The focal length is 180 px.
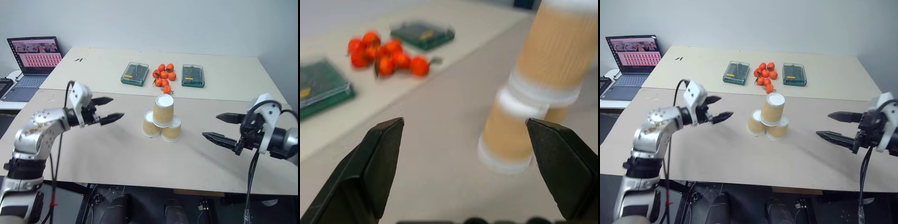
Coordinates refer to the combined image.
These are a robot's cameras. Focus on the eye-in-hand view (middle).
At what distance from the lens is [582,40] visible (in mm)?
141

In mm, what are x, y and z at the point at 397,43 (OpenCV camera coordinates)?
(-116, -154, 411)

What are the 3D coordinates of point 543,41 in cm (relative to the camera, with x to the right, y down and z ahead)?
(8.0, -5.9, 15.3)

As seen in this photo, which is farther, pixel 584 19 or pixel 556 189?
pixel 584 19

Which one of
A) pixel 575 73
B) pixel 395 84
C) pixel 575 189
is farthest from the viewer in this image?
pixel 395 84

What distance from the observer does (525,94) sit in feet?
0.596

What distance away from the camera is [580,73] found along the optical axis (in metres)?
0.161

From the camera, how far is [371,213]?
0.065 m

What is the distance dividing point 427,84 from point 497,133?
0.658 ft

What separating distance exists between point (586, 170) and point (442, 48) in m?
0.474

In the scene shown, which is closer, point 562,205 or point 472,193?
point 562,205

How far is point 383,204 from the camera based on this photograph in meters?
0.070

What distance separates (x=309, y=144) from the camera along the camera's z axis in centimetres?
26.0

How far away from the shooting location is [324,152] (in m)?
0.249

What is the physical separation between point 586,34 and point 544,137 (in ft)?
0.352

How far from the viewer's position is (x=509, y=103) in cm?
19.5

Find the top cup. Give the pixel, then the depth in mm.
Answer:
[556,47], 149 mm

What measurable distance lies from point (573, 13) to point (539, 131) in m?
0.103
